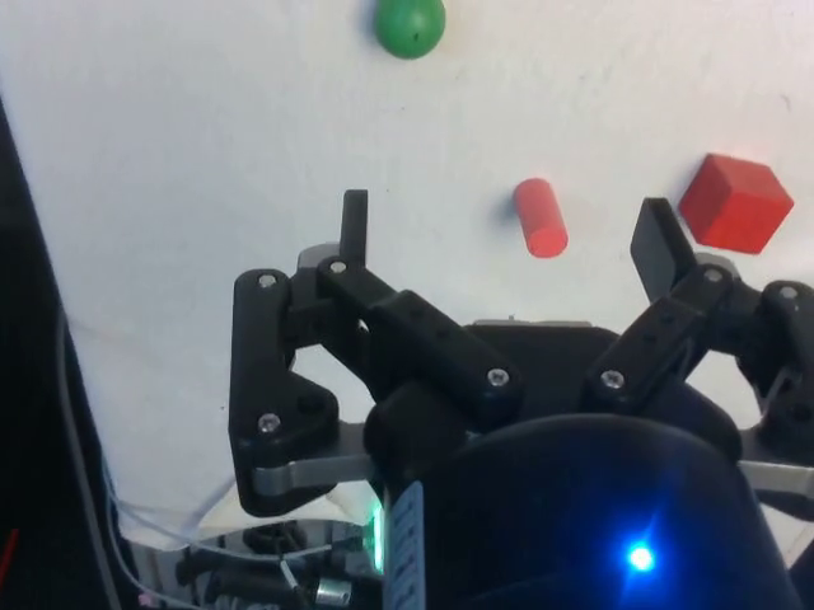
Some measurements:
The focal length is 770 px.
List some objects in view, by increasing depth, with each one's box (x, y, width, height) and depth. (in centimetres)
green ball: [375, 0, 70, 58]; 45.5 cm
red cube: [679, 154, 115, 100]; 53.8 cm
red cylinder: [514, 178, 55, 80]; 55.1 cm

